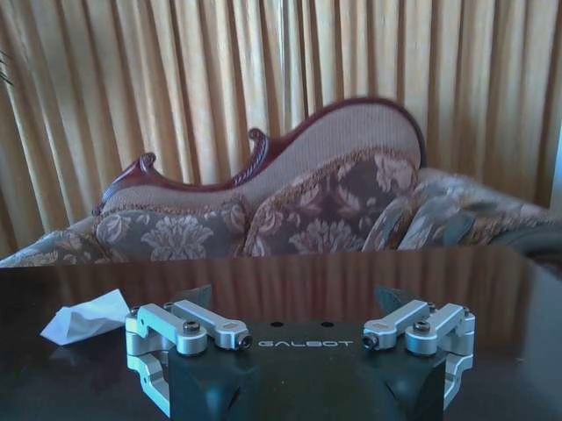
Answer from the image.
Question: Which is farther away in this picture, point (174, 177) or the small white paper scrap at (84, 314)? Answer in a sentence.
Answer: Point (174, 177) is further away.

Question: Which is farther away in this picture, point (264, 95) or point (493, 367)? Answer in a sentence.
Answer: Point (264, 95) is further away.

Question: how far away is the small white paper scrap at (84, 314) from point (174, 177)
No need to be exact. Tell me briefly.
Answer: Looks like 2.0 metres.

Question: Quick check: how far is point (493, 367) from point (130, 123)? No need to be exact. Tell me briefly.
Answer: Close to 2.4 metres.

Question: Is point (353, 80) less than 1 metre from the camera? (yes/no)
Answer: no

